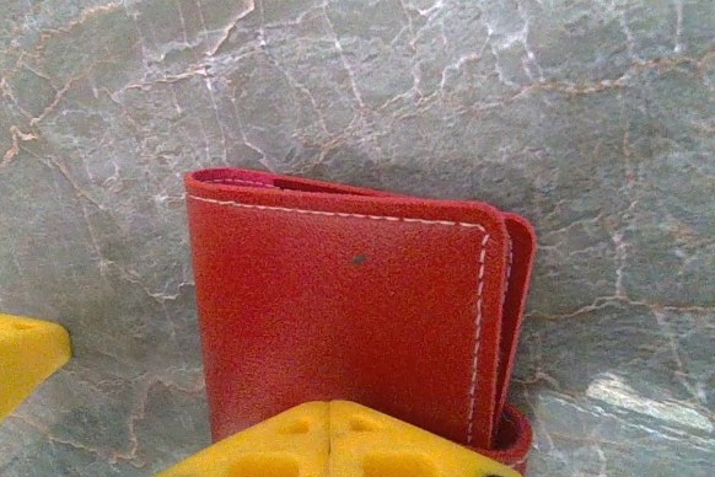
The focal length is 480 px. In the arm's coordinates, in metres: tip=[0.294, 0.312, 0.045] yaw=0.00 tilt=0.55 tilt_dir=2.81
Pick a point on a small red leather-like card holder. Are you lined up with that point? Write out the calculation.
Small red leather-like card holder: pixel (377, 300)
Spot straight below the gripper: (350, 401)
Error right in the image ≈ 0.005 m
Error up in the image ≈ 0.024 m
Image right, in the arm's axes = (cos(yaw), sin(yaw)) = (cos(0.00), sin(0.00)) = (1.000, 0.000)
Image up, in the arm's axes = (-sin(yaw), cos(yaw)) = (0.000, 1.000)
Move = error right * image right + error up * image up = 0.005 * (1.000, 0.000) + 0.024 * (0.000, 1.000) = (0.005, 0.024) m
Target = tip + move = (0.294, 0.312) + (0.005, 0.024) = (0.299, 0.336) m
Distance to move = sqrt(0.005^2 + 0.024^2) = 0.025 m
Lined up (within 0.02 m)? 0.025 >= 0.02, so no
